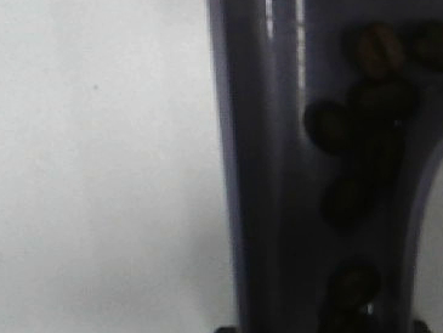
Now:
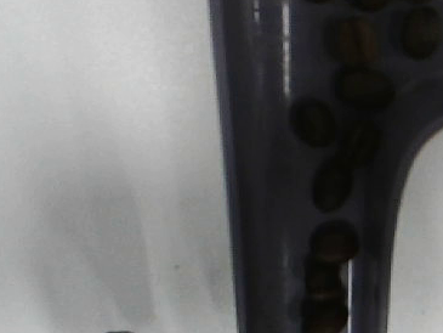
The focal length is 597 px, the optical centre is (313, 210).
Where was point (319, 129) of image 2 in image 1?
moved
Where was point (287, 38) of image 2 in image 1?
moved
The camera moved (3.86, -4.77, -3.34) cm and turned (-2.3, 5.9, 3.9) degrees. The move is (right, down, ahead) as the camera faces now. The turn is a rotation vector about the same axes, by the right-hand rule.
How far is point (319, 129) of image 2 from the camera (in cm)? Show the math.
In image 1: it moved, so can't triangulate
Depth ≈ 11.5 cm
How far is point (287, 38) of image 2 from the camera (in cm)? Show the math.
In image 1: it moved, so can't triangulate
Depth ≈ 11.2 cm
